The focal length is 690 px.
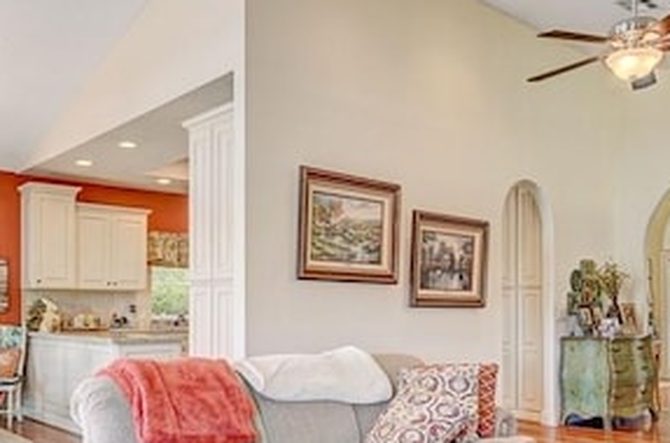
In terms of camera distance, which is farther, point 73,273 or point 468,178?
point 73,273

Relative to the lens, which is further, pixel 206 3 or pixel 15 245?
pixel 15 245

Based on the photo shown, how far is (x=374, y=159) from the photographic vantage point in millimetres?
5015

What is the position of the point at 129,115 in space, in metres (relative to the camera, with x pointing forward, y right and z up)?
(5.43, -1.60, 0.80)

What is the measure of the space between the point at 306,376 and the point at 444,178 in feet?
8.36

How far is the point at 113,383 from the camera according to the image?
3.03m

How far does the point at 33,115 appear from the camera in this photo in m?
6.51

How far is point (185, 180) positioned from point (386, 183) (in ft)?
12.2

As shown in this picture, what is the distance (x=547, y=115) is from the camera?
680 centimetres

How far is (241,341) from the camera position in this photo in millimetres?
4175

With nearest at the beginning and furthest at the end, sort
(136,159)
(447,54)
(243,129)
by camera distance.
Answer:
(243,129)
(447,54)
(136,159)

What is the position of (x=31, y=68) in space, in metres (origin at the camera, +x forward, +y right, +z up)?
(5.85, -2.53, 1.24)

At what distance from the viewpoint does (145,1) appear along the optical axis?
5.45 m

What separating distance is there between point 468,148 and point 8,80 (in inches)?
153

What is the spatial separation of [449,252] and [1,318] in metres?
4.86

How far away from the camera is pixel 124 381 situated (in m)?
3.04

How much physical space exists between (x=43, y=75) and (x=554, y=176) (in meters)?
4.75

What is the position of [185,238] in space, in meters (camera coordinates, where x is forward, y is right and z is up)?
(8.83, -1.93, -0.25)

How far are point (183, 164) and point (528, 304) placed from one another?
400 cm

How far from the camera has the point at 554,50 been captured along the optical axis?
6715 mm

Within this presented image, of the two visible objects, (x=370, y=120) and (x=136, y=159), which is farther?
(x=136, y=159)

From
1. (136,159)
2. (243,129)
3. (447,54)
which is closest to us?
(243,129)

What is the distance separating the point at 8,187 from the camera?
7468 millimetres
